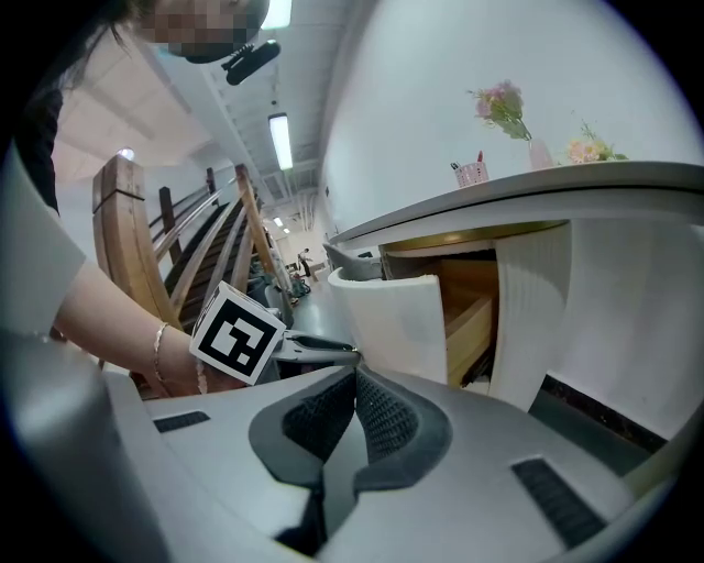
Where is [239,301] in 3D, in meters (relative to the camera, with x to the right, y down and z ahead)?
(-0.102, 0.018, 0.130)

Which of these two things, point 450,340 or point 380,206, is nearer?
point 450,340

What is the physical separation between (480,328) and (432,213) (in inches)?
6.55

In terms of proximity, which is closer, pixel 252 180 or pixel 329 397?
pixel 329 397

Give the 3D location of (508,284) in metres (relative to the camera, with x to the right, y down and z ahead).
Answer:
(0.183, 0.003, 0.158)

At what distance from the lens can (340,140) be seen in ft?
5.133

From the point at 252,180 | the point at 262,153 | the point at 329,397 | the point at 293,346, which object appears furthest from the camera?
the point at 252,180

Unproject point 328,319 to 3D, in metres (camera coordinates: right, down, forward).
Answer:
(-0.327, 0.458, 1.981)

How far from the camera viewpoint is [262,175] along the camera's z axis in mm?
2616

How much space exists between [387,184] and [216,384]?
4.447 feet

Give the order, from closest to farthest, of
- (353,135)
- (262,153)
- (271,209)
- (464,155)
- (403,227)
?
(403,227) → (464,155) → (353,135) → (262,153) → (271,209)

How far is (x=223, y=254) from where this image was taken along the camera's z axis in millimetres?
1045

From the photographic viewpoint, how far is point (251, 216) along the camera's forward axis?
207.8cm

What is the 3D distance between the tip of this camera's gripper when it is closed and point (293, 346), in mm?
106

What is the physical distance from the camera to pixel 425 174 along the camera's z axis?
0.764 metres

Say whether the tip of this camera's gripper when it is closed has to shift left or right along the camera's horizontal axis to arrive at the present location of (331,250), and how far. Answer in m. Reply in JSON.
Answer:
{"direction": "left", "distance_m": 0.131}

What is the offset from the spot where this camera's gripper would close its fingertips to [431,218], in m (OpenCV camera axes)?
(0.072, -0.107, 0.023)

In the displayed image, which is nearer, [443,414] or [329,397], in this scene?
[443,414]

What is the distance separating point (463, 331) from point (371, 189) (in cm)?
151.3

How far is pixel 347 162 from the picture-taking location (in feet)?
5.412

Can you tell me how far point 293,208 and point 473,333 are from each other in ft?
14.507

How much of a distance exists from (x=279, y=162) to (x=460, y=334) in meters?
3.021

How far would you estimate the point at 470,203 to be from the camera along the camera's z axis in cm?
9.8

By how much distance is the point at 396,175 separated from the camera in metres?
0.988

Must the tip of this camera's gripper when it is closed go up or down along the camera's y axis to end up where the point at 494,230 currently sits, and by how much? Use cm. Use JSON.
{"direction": "up", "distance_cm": 11.2}

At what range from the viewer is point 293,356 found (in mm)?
161

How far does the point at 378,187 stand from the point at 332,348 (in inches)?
53.34
